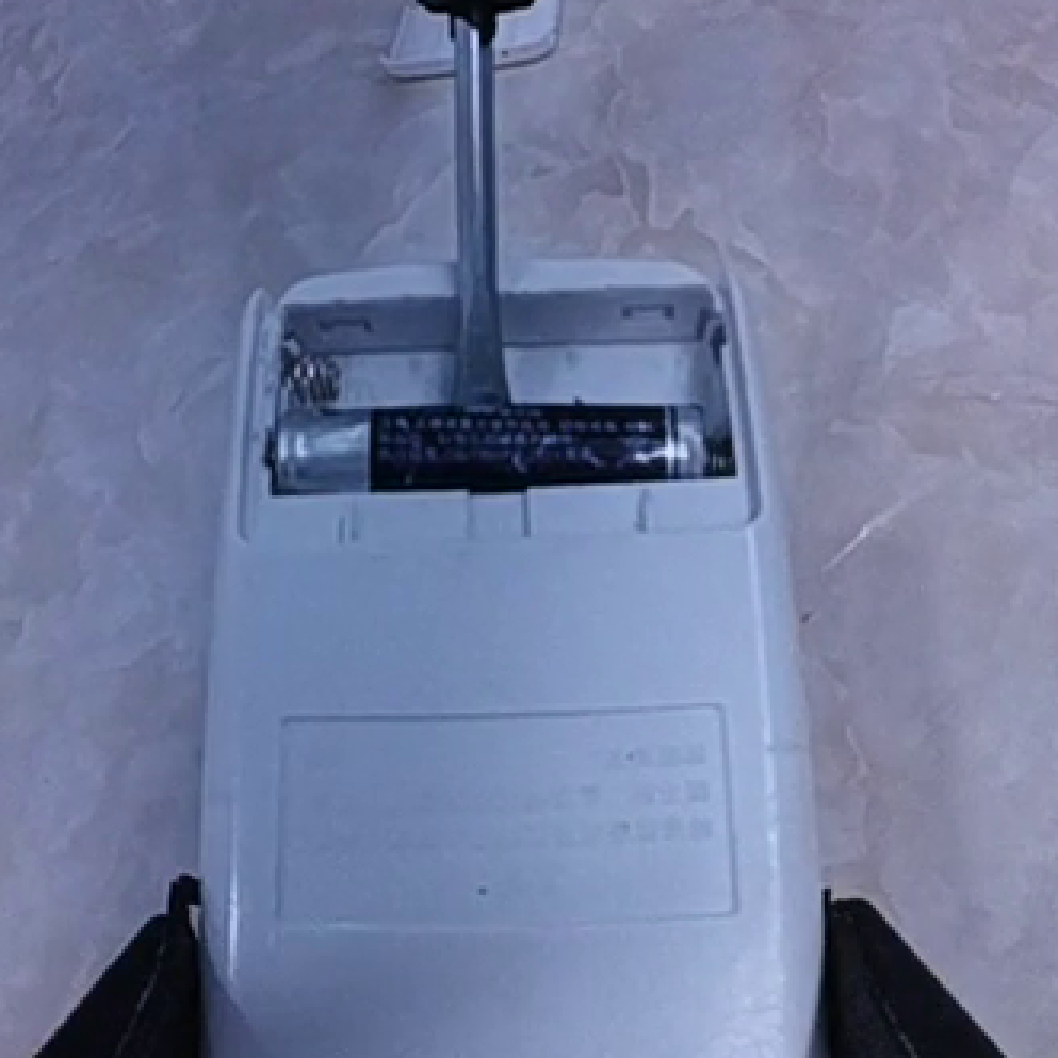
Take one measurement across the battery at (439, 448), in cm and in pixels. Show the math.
Physical span ≈ 4.1 cm
Opposite edges: (272, 451), (704, 444)
Span in pixels = √((704 − 272)² + (451 − 444)²) = 432 px
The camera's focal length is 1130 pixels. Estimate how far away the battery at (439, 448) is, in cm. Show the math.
Depth = focal length × physical span / span in pixels = 1130 × 4.1 / 432 = 10.7 cm
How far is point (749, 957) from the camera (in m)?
0.081
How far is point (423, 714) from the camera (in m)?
0.091
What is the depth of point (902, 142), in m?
0.250
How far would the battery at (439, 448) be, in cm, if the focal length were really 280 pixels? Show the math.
Depth = focal length × physical span / span in pixels = 280 × 4.1 / 432 = 2.7 cm
